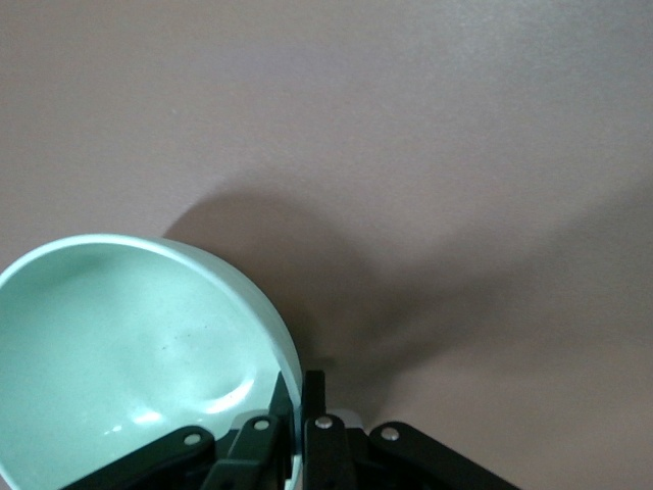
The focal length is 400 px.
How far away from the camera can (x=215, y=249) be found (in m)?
0.182

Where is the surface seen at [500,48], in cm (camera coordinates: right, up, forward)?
(6.0, 7.0, 13.8)

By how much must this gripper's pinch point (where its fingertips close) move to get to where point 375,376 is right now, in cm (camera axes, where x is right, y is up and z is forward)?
(3.2, 0.2, 1.3)

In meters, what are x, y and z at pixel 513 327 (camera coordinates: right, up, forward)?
(0.074, -0.032, 0.157)

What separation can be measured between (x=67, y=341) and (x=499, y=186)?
0.615ft

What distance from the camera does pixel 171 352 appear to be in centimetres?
18.4

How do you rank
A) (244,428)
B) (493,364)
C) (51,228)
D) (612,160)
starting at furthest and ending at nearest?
(51,228) > (493,364) > (612,160) > (244,428)

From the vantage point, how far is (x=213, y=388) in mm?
186

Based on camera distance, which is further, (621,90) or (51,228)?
(51,228)

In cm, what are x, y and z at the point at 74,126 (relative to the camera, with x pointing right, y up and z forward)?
(-12.2, 5.8, 18.8)

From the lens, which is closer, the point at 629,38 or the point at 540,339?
the point at 629,38

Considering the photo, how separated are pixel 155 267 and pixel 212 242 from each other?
0.088 ft

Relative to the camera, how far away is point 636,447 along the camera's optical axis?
0.155m

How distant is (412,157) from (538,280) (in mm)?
68

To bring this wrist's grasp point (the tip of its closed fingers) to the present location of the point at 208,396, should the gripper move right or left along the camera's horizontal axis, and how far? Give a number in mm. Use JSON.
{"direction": "left", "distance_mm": 46}

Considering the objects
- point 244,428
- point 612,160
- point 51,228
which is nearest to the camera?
point 244,428

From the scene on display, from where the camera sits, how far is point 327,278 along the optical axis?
0.173m

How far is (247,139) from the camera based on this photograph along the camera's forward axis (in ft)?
0.552

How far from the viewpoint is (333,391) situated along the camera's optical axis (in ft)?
0.601

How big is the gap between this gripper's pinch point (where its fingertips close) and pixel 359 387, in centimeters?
3.0

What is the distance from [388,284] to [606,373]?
91mm

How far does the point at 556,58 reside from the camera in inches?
5.30

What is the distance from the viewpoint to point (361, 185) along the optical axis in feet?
0.527

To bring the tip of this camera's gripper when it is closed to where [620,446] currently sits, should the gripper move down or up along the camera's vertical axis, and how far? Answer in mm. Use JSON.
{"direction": "down", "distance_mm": 20}

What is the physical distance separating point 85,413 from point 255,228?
0.360 feet

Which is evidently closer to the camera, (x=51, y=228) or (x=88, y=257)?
(x=88, y=257)

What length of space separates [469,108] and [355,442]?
120 mm
